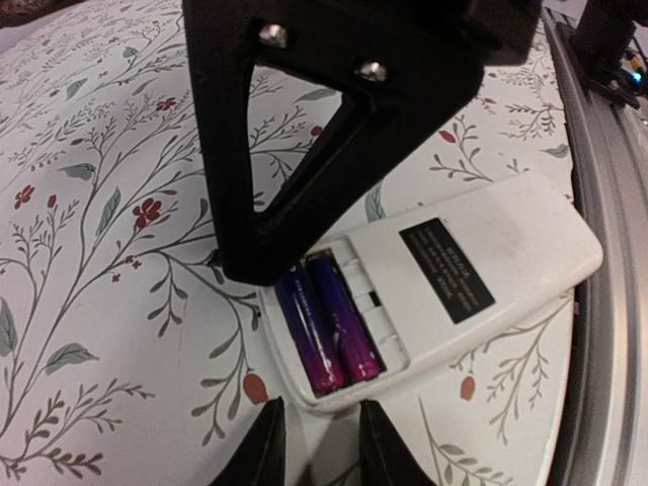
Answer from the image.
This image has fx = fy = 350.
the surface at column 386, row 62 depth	63 mm
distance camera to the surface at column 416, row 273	109 mm
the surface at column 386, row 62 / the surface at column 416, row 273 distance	68 mm
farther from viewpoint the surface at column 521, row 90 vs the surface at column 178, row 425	The surface at column 521, row 90
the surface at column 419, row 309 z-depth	101 mm
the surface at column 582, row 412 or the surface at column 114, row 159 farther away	The surface at column 114, row 159
